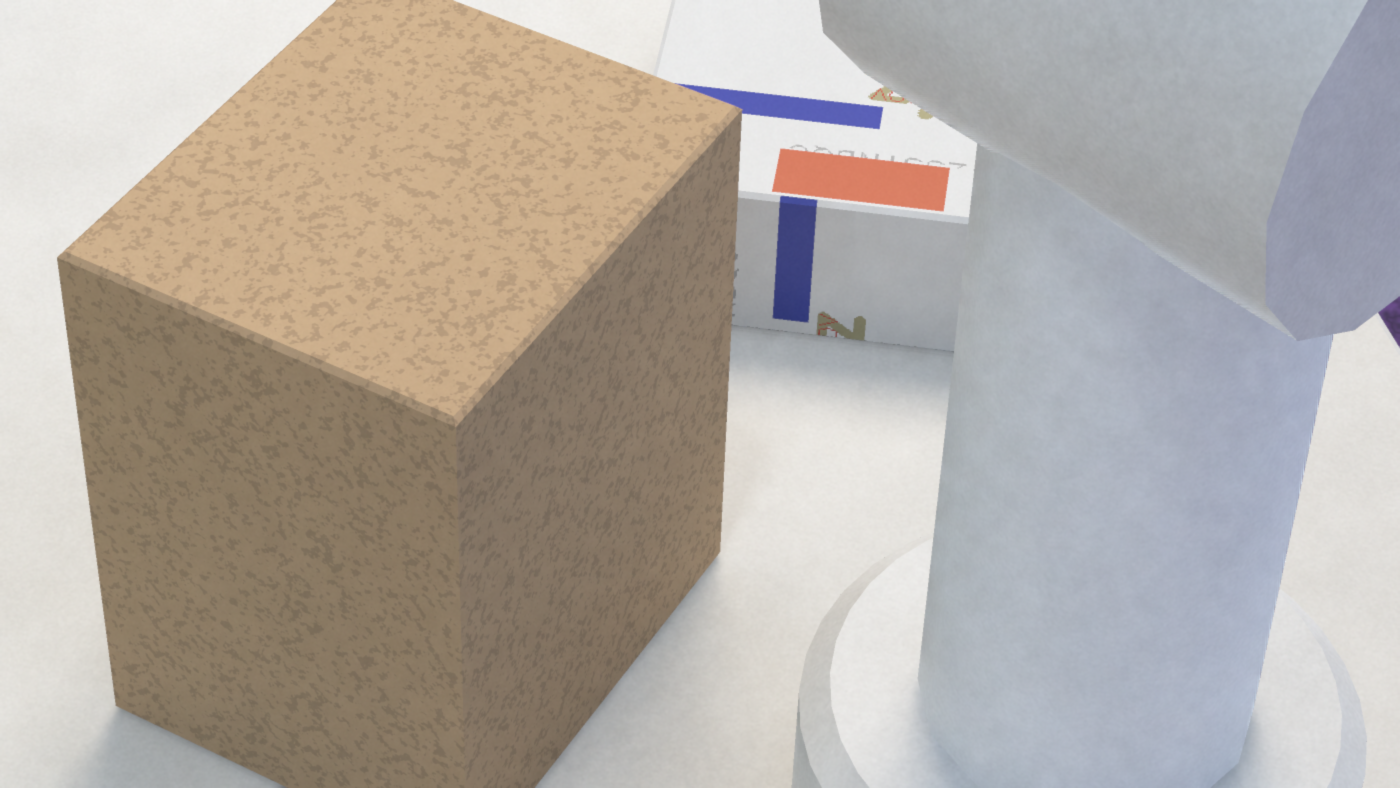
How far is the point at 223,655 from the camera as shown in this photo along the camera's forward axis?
1.563 feet

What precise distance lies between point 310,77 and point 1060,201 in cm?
12.9

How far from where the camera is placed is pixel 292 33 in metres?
0.618

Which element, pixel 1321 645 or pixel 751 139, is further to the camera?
pixel 751 139

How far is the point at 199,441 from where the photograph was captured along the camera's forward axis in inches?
17.64

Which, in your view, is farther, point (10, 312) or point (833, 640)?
point (10, 312)

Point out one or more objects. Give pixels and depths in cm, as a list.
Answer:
- box (407, 398): 42.1 cm

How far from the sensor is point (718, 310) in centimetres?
48.6

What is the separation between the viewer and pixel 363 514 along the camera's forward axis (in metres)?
0.439

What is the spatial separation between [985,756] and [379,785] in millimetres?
88

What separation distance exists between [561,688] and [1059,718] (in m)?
0.084

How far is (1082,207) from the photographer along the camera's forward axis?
1.241ft

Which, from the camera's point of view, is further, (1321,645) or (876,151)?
(876,151)

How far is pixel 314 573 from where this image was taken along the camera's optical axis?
0.453 meters

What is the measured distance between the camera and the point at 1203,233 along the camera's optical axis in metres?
0.357

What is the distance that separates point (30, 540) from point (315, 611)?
0.274 ft

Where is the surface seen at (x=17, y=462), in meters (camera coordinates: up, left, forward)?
(-0.011, 0.107, 0.536)

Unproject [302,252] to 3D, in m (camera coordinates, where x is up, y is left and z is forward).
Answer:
(0.018, 0.051, 0.440)
